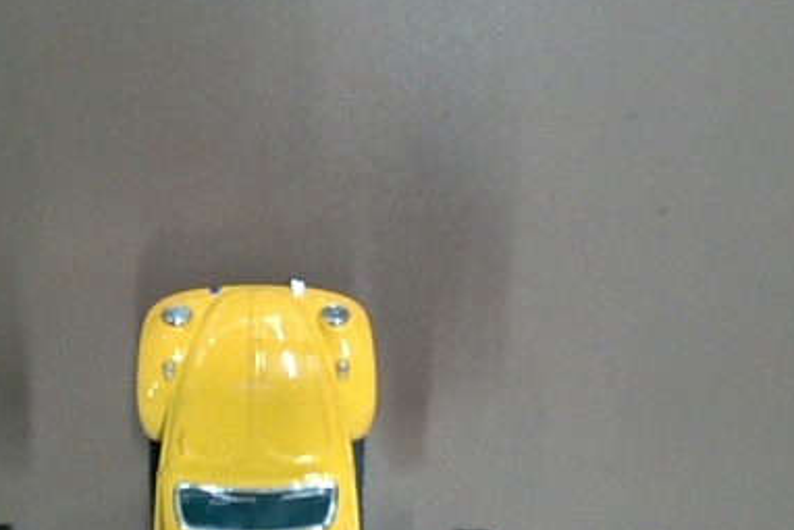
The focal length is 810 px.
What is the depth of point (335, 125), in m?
0.17
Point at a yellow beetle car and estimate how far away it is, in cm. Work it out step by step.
Pixel: (254, 375)
Edges: (154, 517), (360, 517)
Apparent size = 360 - 154 = 206 px
True size ≈ 3.8 cm
Distance from the camera = focal length * true size / apparent size = 810 * 3.8 / 206 = 14.9 cm
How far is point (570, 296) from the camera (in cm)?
17.6
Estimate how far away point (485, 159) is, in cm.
17.2
